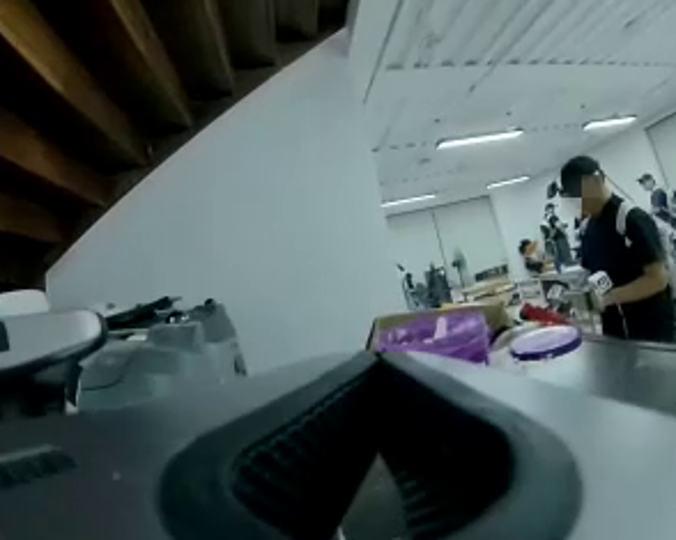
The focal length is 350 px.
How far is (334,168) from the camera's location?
1719 millimetres

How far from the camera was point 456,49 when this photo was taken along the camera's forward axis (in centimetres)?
219.6

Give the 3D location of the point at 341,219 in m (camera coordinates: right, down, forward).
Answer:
(0.015, -0.250, 1.723)

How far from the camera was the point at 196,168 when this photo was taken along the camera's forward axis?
158.3 cm

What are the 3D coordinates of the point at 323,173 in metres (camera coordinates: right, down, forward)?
(-0.082, -0.484, 1.707)

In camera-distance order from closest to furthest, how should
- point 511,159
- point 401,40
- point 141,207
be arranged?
point 141,207
point 401,40
point 511,159

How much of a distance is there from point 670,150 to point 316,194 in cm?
548.4

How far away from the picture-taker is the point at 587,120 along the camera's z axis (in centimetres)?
380.2

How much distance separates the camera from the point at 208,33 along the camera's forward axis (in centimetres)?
109.6

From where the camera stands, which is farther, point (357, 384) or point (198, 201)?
point (198, 201)

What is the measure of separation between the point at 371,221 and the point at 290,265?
46.1cm

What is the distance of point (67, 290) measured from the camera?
4.874 ft

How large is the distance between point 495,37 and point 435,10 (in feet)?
2.238

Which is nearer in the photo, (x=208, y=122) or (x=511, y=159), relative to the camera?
(x=208, y=122)

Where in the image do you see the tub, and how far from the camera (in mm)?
(546, 345), 672 mm

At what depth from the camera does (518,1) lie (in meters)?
1.653

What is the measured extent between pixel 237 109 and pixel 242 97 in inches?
2.51

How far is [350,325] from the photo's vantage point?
5.625 feet
